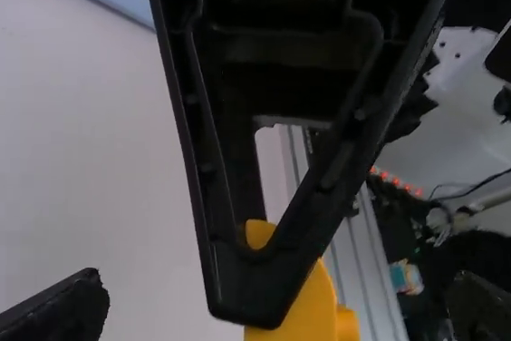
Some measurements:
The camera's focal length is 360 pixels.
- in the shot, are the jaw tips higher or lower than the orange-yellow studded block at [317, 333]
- higher
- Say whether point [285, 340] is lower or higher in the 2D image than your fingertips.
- lower
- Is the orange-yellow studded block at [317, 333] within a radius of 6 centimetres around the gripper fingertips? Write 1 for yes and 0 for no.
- 1
